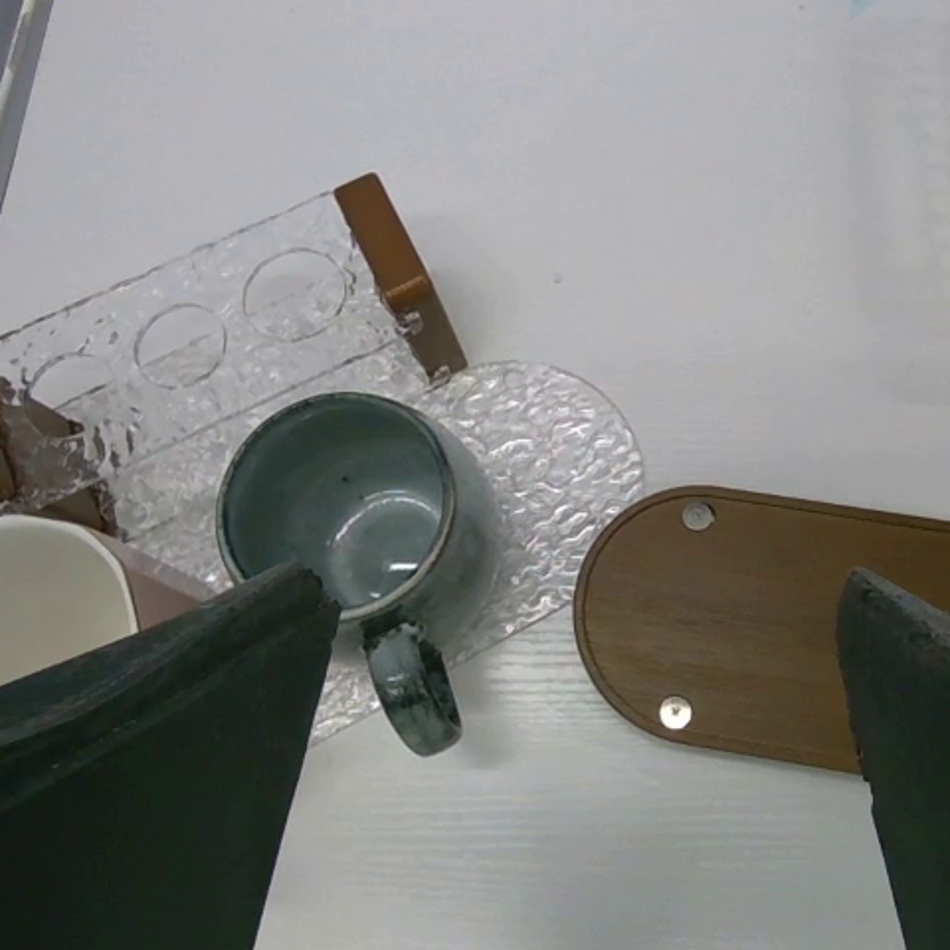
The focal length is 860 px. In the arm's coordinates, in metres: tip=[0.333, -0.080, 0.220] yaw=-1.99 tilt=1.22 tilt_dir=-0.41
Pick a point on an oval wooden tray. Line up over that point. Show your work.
Oval wooden tray: pixel (707, 602)
Where the gripper would land: (618, 688)
Gap right in the image ≈ 0.035 m
Gap up in the image ≈ 0.033 m
Image right, in the arm's axes = (cos(yaw), sin(yaw)) = (cos(-1.99), sin(-1.99)) = (-0.407, -0.913)
Image up, in the arm's axes = (-sin(yaw), cos(yaw)) = (0.913, -0.407)
Move = gap right × image right + gap up × image up = 0.035 × (-0.407, -0.913) + 0.033 × (0.913, -0.407) = (0.016, -0.045) m
Goal = tip + move = (0.333, -0.080) + (0.016, -0.045) = (0.349, -0.125) m
Length of the move = √(0.016² + (-0.045)²) = 0.048 m
Lined up already (within 0.02 m)? 0.048 ≥ 0.02, so no
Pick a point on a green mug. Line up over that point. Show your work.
Green mug: pixel (357, 495)
Where the gripper would land: (618, 688)
Gap right in the image ≈ -0.107 m
Gap up in the image ≈ 0.077 m
Image right, in the arm's axes = (cos(yaw), sin(yaw)) = (cos(-1.99), sin(-1.99)) = (-0.407, -0.913)
Image up, in the arm's axes = (-sin(yaw), cos(yaw)) = (0.913, -0.407)
Move = gap right × image right + gap up × image up = -0.107 × (-0.407, -0.913) + 0.077 × (0.913, -0.407) = (0.114, 0.066) m
Goal = tip + move = (0.333, -0.080) + (0.114, 0.066) = (0.447, -0.014) m
Length of the move = √(0.114² + 0.066²) = 0.132 m
Lined up already (within 0.02 m)? 0.132 ≥ 0.02, so no
